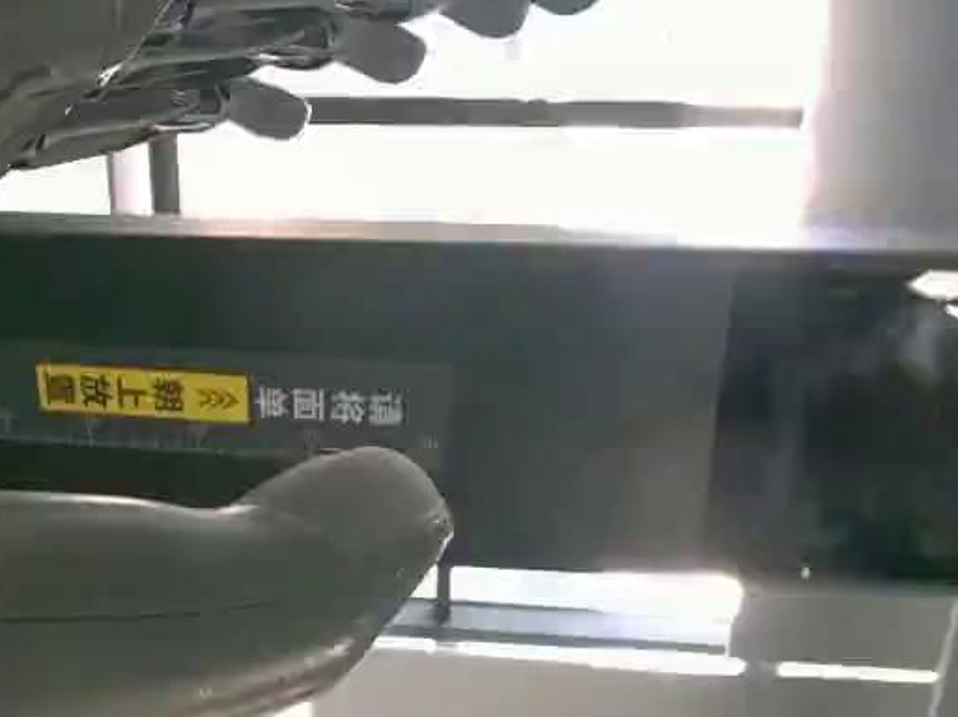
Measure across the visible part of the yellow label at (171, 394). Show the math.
True span ≈ 8.8 cm
Edge pixels: (38, 386), (247, 399)
Apparent span = sqrt((247 - 38)^2 + (399 - 386)^2) = 209 px
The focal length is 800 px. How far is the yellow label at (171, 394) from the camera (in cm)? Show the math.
Depth = focal length * true span / apparent span = 800 * 8.8 / 209 = 33.7 cm
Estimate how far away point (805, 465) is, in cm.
29.9
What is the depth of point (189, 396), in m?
0.319
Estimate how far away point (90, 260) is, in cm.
30.9
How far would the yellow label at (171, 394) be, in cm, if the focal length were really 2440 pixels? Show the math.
Depth = focal length * true span / apparent span = 2440 * 8.8 / 209 = 102.7 cm
